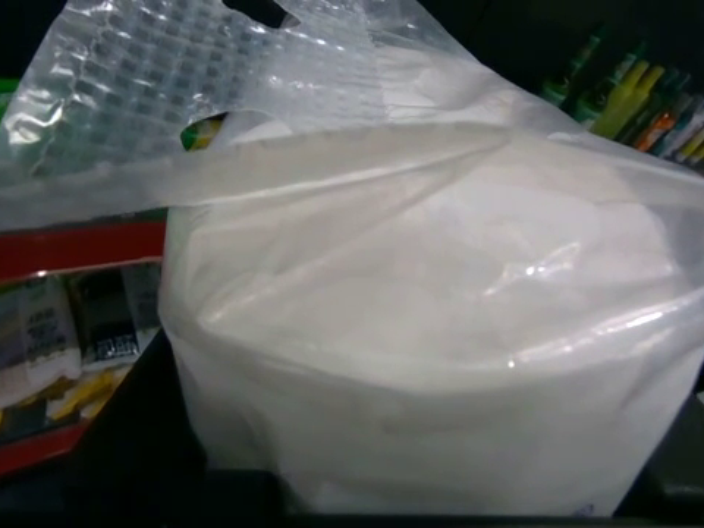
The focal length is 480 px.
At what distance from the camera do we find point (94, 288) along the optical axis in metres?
0.702

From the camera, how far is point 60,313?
2.202 feet

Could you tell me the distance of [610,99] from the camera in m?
0.764

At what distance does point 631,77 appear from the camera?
0.758m

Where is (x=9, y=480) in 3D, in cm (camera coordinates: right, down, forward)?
(-46.4, 29.3, 64.0)

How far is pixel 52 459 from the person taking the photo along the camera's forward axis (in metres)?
0.662

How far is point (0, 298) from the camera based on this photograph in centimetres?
66.8

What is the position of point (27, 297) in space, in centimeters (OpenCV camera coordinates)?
(-46.1, 4.7, 67.1)

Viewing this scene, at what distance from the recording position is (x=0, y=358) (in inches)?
25.30

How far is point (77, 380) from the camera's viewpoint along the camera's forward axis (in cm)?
64.8

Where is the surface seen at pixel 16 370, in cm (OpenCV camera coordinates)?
(-44.9, 14.2, 63.3)

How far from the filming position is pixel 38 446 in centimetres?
65.0
